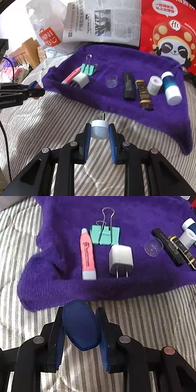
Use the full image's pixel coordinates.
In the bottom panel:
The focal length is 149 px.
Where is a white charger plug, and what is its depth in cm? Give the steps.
Pixel: (120, 258)
Endpoints: (109, 261), (133, 260)
Size in pixels = sqrt((133 - 109)**2 + (261 - 260)**2) = 24 px
Actual size ~ 2.9 cm
Depth = focal length * actual size / size in pixels = 149 * 2.9 / 24 = 18.0 cm
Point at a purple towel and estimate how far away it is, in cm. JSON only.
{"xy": [131, 280], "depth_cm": 15.2}
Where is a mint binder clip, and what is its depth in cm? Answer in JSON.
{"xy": [105, 233], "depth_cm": 20.6}
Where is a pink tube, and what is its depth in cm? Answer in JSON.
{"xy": [88, 254], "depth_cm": 18.7}
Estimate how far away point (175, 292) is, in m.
0.191
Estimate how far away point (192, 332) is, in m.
0.162
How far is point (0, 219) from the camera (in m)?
0.233
